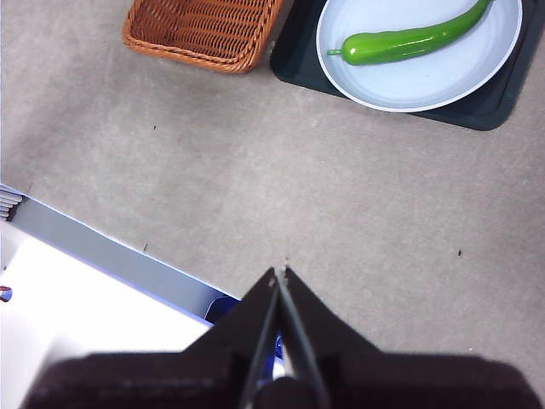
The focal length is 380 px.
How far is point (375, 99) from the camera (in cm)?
41.4
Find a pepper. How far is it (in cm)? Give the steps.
Position in the image: (409, 42)
Endpoints: (342, 57), (478, 20)
Size in the image = √((478 - 342)² + (57 - 20)²) = 141 px
Actual size ≈ 14.0 cm
Distance = focal length · actual size / size in the image = 380 · 14.0 / 141 = 37.7 cm
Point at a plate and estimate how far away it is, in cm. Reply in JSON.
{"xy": [443, 80], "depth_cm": 40.0}
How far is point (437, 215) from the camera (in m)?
0.372
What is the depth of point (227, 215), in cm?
44.2
